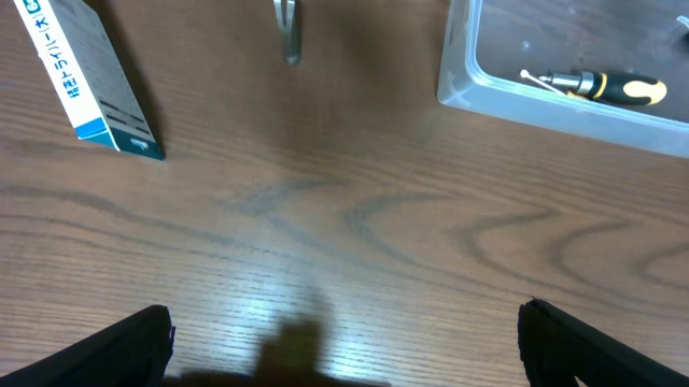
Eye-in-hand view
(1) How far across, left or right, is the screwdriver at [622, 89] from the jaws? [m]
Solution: Around 0.273 meters right.
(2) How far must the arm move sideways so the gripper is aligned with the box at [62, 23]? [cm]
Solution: 20.3 centimeters left, approximately.
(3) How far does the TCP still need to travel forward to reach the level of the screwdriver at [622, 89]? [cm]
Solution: Something like 28.4 centimeters.
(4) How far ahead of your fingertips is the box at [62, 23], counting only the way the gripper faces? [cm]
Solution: The box at [62, 23]: 20.4 centimeters.
